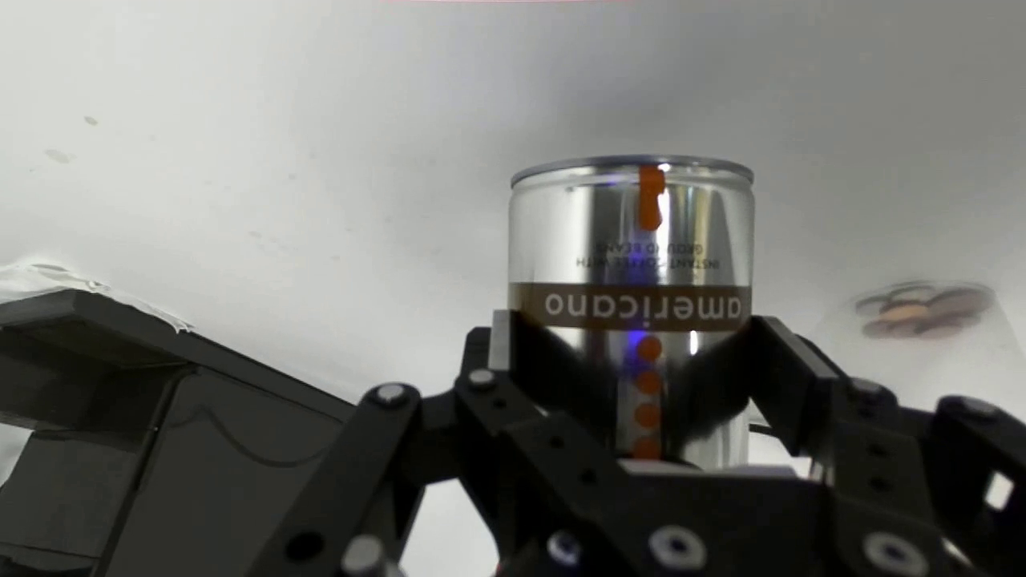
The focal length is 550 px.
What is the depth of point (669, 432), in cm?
13.9
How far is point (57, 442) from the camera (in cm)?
44.8
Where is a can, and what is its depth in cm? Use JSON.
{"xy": [632, 225], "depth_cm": 13.8}
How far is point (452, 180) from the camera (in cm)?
23.4
